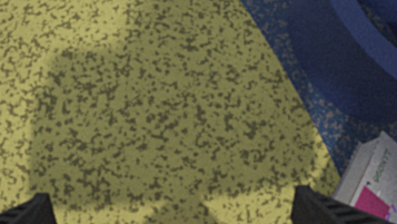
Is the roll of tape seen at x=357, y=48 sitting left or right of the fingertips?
Right
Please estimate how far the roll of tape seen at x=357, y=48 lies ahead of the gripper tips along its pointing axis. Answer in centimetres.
2.8 cm
